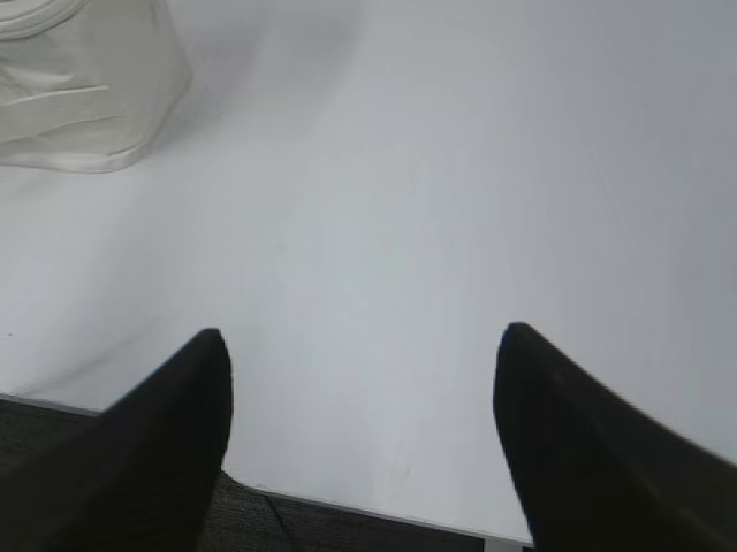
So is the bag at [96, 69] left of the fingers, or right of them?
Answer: Left
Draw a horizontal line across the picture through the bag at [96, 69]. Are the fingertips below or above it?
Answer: Below
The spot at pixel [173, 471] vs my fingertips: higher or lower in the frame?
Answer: Lower
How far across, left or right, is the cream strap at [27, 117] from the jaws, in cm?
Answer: 21.1 cm left
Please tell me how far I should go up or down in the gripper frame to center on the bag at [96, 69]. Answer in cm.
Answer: 3.4 cm up
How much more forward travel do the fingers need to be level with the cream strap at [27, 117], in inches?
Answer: 10.8 in
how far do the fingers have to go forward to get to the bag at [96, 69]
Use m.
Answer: 0.259 m
